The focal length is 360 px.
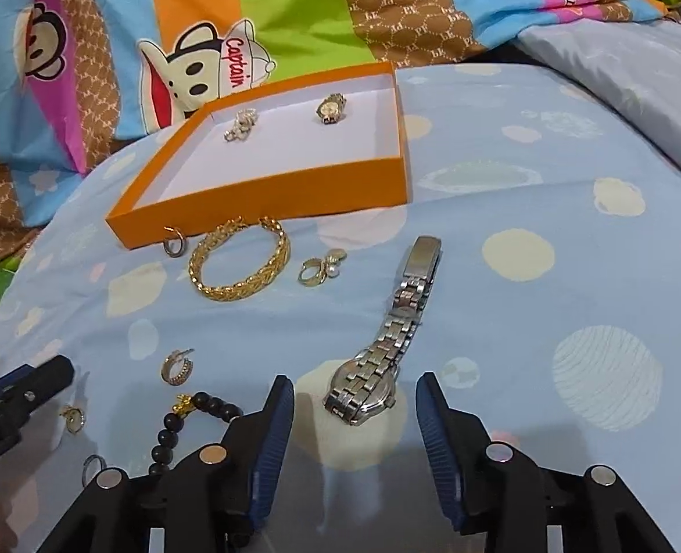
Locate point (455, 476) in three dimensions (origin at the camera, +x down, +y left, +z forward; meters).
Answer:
(0.043, -0.025, 0.067)

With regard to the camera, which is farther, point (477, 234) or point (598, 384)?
point (477, 234)

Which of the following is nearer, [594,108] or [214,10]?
[594,108]

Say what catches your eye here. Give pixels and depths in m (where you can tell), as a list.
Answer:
- dark bead bracelet (190,418)
- gold watch (331,108): 0.292 m
- orange tray (260,191): 0.194 m
- silver watch (388,348): 0.135 m
- gold chain bracelet (240,261)

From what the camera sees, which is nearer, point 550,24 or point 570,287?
point 570,287

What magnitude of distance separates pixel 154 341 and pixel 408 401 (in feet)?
0.447

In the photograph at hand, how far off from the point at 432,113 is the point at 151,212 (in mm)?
226

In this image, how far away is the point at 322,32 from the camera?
425 millimetres

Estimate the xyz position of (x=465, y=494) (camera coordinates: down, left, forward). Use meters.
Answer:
(0.045, -0.026, 0.061)

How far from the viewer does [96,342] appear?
0.187 meters

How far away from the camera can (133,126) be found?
465 millimetres

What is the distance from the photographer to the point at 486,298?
5.64 inches

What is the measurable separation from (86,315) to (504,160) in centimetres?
30.1

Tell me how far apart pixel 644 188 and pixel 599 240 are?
74 millimetres

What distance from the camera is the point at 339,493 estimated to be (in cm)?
10.6

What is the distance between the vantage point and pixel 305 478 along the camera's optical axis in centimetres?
11.2

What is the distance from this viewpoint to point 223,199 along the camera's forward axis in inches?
7.86

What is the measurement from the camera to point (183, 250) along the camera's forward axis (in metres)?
0.218
